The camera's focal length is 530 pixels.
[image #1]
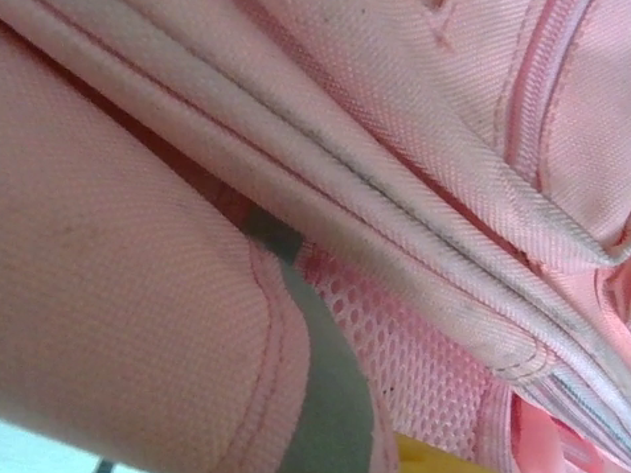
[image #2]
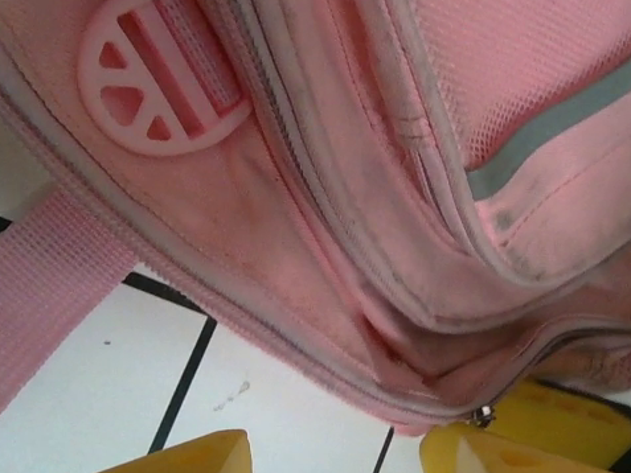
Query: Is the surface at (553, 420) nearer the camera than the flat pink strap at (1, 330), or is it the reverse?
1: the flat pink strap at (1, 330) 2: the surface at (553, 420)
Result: 1
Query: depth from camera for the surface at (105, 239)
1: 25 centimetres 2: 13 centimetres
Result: 2
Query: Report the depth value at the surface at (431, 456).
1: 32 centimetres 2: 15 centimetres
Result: 2
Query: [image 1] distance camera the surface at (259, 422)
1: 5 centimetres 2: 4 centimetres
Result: 1
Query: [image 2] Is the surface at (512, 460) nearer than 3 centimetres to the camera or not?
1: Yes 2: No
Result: 2
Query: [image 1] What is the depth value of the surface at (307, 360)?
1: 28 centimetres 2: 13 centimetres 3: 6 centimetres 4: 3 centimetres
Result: 3
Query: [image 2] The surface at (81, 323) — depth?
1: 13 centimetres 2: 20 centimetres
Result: 1
